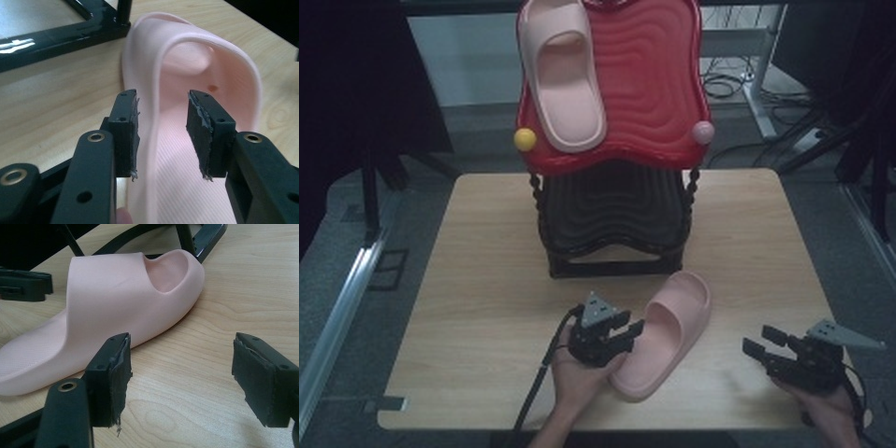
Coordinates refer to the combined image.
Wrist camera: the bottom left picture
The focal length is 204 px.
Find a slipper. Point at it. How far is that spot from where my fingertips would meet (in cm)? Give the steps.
Where the fingertips would meet: at (181, 347), depth: about 11.2 cm
Slipper: at (107, 303), depth: about 17.7 cm
Forward = object depth - fingertip depth = 17.7 - 11.2 = 6.5 cm
Right of the fingertips: about -5.9 cm
Down from the fingertips: about -3.4 cm
Total distance = sqrt(forward^2 + right^2 + down^2) = sqrt(6.5^2 + (-5.9)^2 + (-3.4)^2) = 9.4 cm
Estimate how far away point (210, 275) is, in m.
0.254
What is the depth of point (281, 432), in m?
0.114
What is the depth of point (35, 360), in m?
0.197
